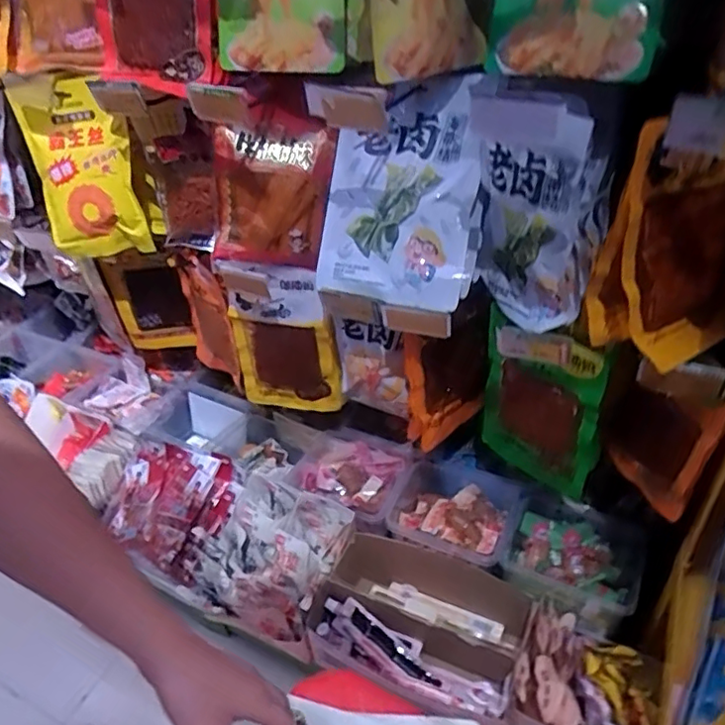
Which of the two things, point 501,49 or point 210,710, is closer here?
point 210,710

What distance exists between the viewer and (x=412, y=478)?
1.077 m

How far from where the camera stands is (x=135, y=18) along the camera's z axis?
0.775 meters

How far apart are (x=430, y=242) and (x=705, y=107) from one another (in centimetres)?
32.7

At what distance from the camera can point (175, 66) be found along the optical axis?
2.533 ft

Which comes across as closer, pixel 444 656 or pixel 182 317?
pixel 444 656

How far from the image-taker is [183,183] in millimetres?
912

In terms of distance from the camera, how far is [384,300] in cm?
74.6

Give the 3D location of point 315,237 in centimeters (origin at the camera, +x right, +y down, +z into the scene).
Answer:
(-7.1, -18.8, 86.4)

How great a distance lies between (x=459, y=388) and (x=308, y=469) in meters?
0.345

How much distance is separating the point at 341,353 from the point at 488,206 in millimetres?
341

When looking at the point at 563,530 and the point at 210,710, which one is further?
the point at 563,530

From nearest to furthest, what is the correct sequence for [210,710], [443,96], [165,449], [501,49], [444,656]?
[210,710] < [501,49] < [443,96] < [444,656] < [165,449]

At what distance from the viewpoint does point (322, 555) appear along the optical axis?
0.927 meters

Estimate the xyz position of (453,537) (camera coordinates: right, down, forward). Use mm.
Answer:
(151, 291, 959)

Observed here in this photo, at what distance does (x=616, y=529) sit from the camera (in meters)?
0.967

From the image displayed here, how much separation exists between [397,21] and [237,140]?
0.925ft

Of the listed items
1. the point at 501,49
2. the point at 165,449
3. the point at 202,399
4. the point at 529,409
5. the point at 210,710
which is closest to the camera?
the point at 210,710

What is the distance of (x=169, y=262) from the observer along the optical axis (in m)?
1.064

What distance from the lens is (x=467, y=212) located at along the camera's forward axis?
2.383 ft

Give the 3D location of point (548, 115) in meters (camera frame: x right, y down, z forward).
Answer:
(0.168, -0.224, 0.522)

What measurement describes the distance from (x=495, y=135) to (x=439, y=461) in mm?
614

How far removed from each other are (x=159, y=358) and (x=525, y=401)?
2.915 feet
